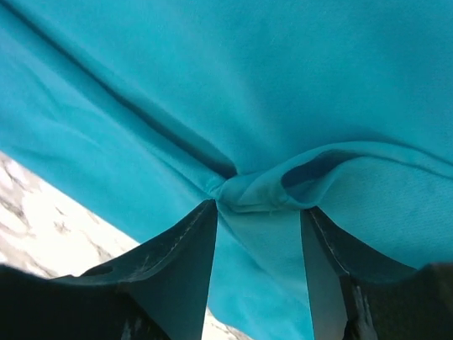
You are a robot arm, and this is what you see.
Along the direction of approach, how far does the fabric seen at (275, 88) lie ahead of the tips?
0.038 metres.
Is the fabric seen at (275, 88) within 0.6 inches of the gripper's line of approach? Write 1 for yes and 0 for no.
0
